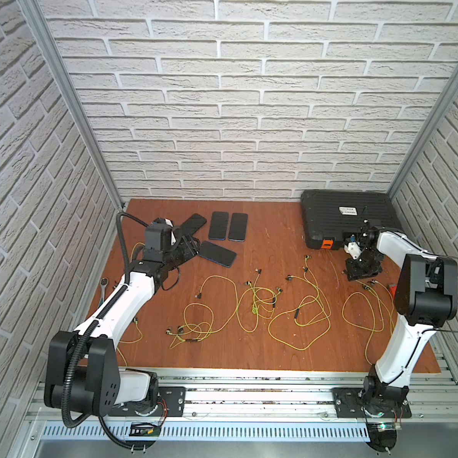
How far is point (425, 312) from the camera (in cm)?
54.3
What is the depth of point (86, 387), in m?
0.416
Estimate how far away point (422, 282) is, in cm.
54.8
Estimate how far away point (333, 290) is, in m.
0.976
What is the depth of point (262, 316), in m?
0.899
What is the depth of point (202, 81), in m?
0.868
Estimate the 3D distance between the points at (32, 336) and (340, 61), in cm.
116.4
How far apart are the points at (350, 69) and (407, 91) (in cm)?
21.7
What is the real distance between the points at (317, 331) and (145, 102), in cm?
93.3
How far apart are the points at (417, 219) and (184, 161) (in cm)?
92.1
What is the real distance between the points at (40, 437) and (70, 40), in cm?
106.9
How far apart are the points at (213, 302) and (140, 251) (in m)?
0.373
